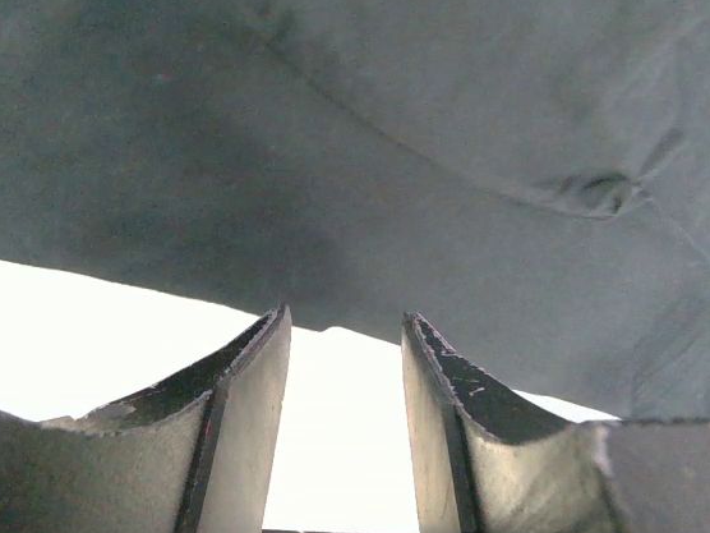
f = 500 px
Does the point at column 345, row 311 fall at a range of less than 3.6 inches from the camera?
No
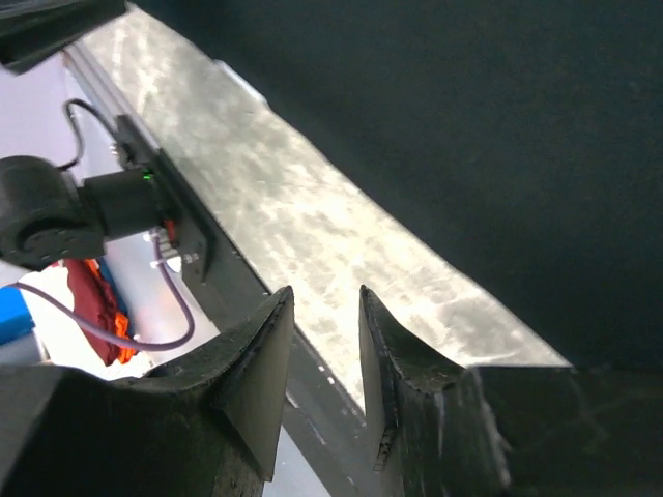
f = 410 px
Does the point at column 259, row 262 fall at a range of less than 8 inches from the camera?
No
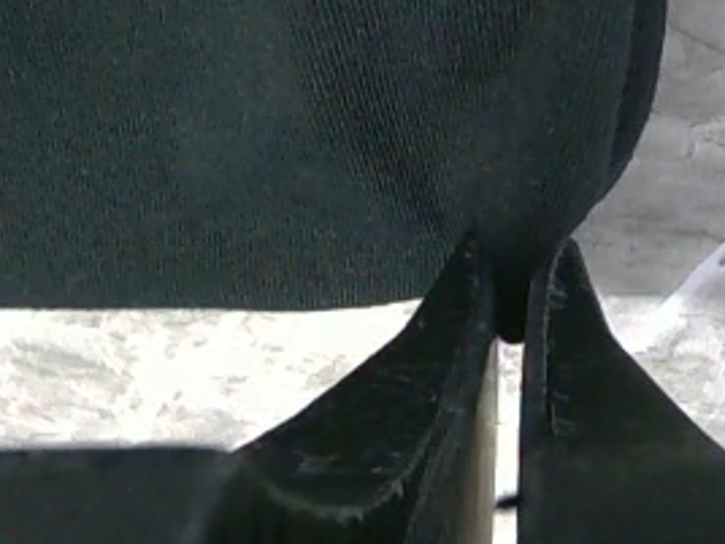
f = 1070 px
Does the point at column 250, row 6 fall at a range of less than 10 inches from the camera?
Yes
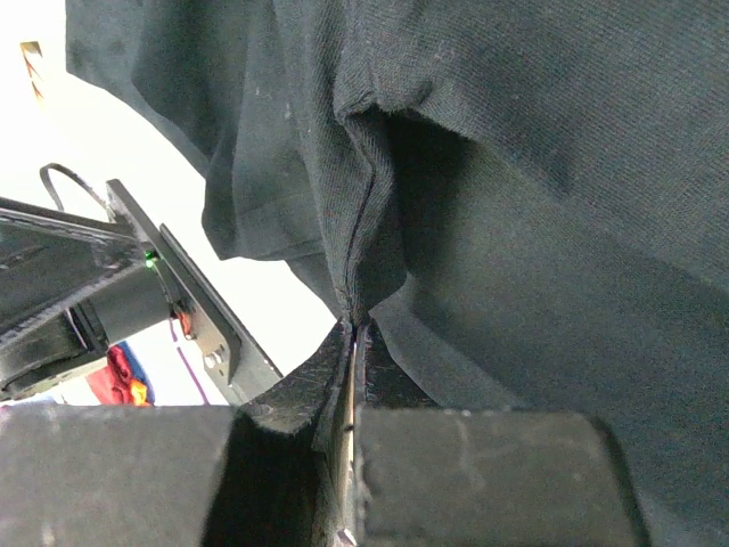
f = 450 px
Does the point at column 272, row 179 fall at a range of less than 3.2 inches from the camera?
No
